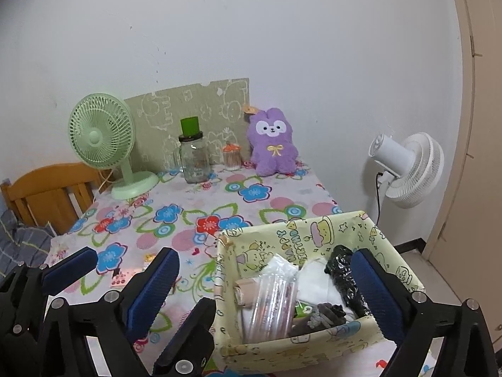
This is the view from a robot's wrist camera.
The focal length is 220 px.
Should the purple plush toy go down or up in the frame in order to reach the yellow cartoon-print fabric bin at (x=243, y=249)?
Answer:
down
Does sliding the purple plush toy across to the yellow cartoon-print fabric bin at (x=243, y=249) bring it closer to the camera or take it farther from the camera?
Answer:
closer
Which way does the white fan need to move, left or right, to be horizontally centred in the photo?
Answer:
left
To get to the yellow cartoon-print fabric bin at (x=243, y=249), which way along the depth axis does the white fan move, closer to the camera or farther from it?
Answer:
closer
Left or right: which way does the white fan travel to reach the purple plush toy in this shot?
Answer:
left
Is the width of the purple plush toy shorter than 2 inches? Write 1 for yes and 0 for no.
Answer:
0
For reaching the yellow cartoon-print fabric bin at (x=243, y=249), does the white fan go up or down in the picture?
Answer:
down
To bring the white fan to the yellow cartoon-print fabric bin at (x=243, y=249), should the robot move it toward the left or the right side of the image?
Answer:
left
